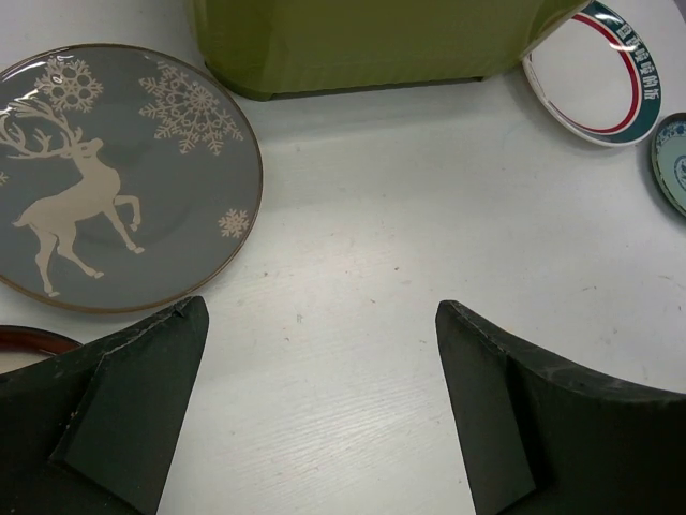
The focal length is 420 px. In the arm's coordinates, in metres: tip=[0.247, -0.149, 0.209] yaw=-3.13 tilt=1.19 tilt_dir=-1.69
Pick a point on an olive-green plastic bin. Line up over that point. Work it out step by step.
Olive-green plastic bin: pixel (268, 48)
Going straight down, the gripper lands at: (254, 350)
Error right in the picture: about -0.013 m, after correcting for the viewing angle (in raw pixels, the point is right of the landing spot)
Error up in the picture: about 0.203 m
Picture right, in the arm's axes = (cos(yaw), sin(yaw)) = (cos(-3.13), sin(-3.13)) = (-1.000, -0.012)
Picture up, in the arm's axes = (-sin(yaw), cos(yaw)) = (0.012, -1.000)
Move = error right * picture right + error up * picture up = -0.013 * (-1.000, -0.012) + 0.203 * (0.012, -1.000) = (0.015, -0.203) m
Goal = tip + move = (0.247, -0.149) + (0.015, -0.203) = (0.262, -0.352) m
Length of the move = sqrt(0.015^2 + (-0.203)^2) = 0.204 m
Lined up already (within 0.02 m)? 0.204 >= 0.02, so no
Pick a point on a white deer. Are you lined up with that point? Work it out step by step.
White deer: pixel (54, 215)
Going straight down, the gripper lands at: (254, 350)
Error right in the picture: about -0.152 m
Error up in the picture: about 0.092 m
Picture right, in the arm's axes = (cos(yaw), sin(yaw)) = (cos(-3.13), sin(-3.13)) = (-1.000, -0.012)
Picture up, in the arm's axes = (-sin(yaw), cos(yaw)) = (0.012, -1.000)
Move = error right * picture right + error up * picture up = -0.152 * (-1.000, -0.012) + 0.092 * (0.012, -1.000) = (0.153, -0.090) m
Goal = tip + move = (0.247, -0.149) + (0.153, -0.090) = (0.400, -0.239) m
Length of the move = sqrt(0.153^2 + (-0.090)^2) = 0.178 m
Lined up (within 0.02 m)? 0.178 >= 0.02, so no
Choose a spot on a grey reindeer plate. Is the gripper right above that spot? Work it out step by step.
Grey reindeer plate: pixel (132, 165)
Going straight down, the gripper lands at: (254, 350)
Error right in the picture: about -0.105 m
Error up in the picture: about 0.139 m
Picture right, in the arm's axes = (cos(yaw), sin(yaw)) = (cos(-3.13), sin(-3.13)) = (-1.000, -0.012)
Picture up, in the arm's axes = (-sin(yaw), cos(yaw)) = (0.012, -1.000)
Move = error right * picture right + error up * picture up = -0.105 * (-1.000, -0.012) + 0.139 * (0.012, -1.000) = (0.107, -0.138) m
Goal = tip + move = (0.247, -0.149) + (0.107, -0.138) = (0.354, -0.287) m
Length of the move = sqrt(0.107^2 + (-0.138)^2) = 0.175 m
Lined up (within 0.02 m)? 0.175 >= 0.02, so no
